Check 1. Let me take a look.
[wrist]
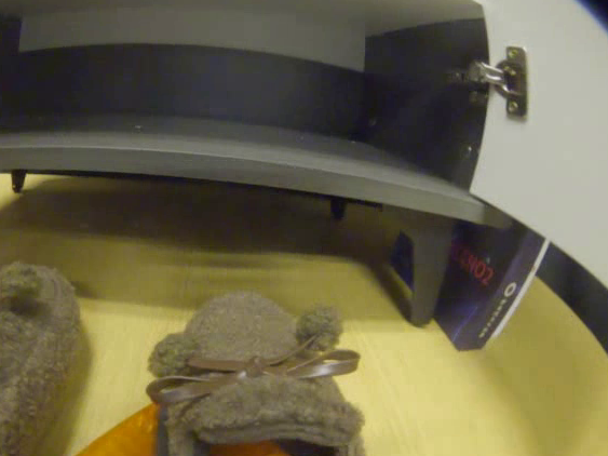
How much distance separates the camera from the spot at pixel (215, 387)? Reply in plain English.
That's 4.1 inches.
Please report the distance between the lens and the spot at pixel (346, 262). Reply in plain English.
The camera is 14.2 inches from the spot at pixel (346, 262).
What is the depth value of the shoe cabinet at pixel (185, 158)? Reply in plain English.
Its depth is about 6.7 inches.
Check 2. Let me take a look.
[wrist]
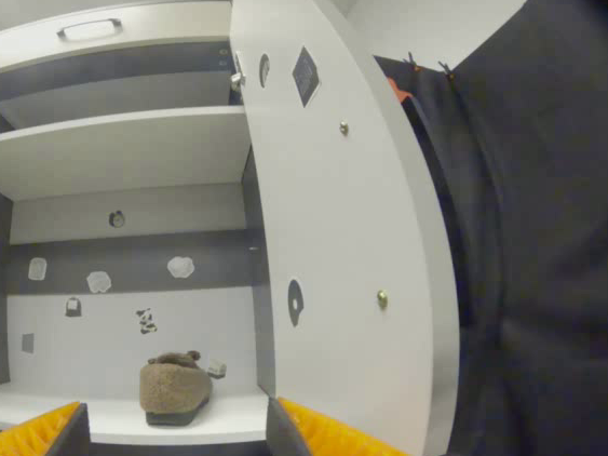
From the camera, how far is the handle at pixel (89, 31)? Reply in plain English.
Close to 16.6 inches.
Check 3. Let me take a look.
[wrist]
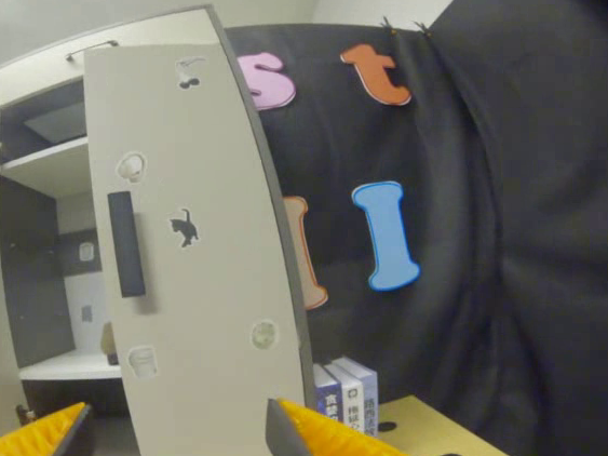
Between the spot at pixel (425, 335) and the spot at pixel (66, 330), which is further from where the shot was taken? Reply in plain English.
The spot at pixel (425, 335) is the more distant one.
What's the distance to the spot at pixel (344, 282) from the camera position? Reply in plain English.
Somewhere near 34.6 inches.
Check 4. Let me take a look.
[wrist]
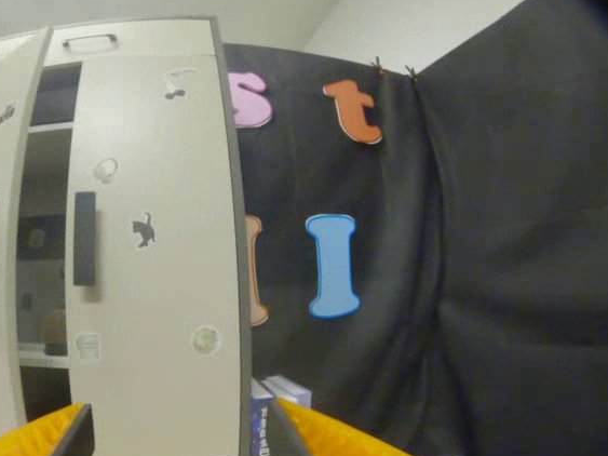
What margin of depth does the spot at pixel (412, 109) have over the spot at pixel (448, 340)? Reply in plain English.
The spot at pixel (412, 109) sits 6.2 inches further back.
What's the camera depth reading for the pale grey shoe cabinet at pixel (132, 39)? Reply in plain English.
21.6 inches.
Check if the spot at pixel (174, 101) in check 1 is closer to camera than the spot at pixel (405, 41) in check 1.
no
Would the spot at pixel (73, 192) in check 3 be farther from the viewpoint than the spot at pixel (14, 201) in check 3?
yes
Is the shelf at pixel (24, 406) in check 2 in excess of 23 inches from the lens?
no
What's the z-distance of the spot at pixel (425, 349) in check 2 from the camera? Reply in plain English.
Approximately 4.7 inches.
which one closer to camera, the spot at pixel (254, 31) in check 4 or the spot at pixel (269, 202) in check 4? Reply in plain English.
The spot at pixel (269, 202) in check 4, I think.
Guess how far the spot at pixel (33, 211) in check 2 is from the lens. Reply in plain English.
21.5 inches.
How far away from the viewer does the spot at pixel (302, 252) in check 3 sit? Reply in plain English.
The depth is 33.9 inches.
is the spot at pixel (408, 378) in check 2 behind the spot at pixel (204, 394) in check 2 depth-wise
no
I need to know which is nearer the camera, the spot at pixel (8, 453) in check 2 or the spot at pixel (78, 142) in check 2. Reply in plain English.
The closer one is the spot at pixel (8, 453) in check 2.
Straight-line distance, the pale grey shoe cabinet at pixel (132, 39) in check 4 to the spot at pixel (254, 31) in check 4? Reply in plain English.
Best guess: 67.8 inches.
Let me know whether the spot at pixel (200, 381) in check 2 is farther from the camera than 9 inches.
yes
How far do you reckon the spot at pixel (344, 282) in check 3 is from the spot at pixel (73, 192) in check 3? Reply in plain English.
Around 29.0 inches.
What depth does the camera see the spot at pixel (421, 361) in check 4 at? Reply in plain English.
Somewhere near 42.2 inches.
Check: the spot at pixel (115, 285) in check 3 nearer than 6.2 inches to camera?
no
